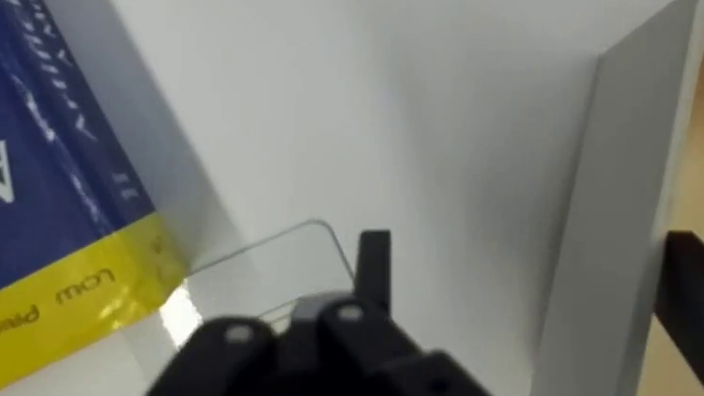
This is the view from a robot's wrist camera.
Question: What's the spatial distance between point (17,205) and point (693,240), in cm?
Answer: 16.3 cm

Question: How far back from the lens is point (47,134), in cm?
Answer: 18.1 cm

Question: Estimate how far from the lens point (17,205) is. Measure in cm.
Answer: 18.0 cm

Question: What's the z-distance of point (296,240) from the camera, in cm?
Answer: 22.7 cm

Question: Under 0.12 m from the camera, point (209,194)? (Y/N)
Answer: N

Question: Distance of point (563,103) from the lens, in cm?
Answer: 22.4 cm

